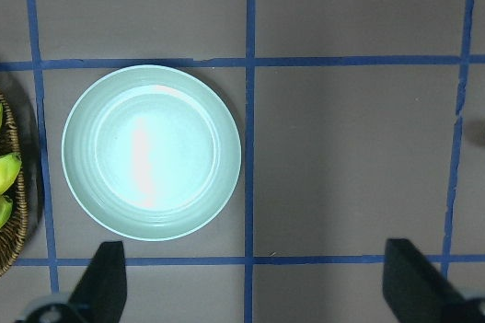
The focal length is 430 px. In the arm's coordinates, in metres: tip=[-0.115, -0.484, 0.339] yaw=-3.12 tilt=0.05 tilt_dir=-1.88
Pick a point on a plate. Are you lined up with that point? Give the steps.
Plate: pixel (153, 151)
Where the gripper would land: (235, 135)
Error right in the picture ~ -0.093 m
Error up in the picture ~ -0.018 m
Picture right, in the arm's axes = (cos(yaw), sin(yaw)) = (cos(-3.12), sin(-3.12)) = (-1.000, -0.022)
Picture up, in the arm's axes = (-sin(yaw), cos(yaw)) = (0.022, -1.000)
Move = error right * picture right + error up * picture up = -0.093 * (-1.000, -0.022) + (-0.018) * (0.022, -1.000) = (0.093, 0.020) m
Target = tip + move = (-0.115, -0.484) + (0.093, 0.020) = (-0.022, -0.464) m
Distance to move = sqrt(0.093**2 + 0.020**2) = 0.095 m
Lined up (within 0.02 m)? 0.095 >= 0.02, so no
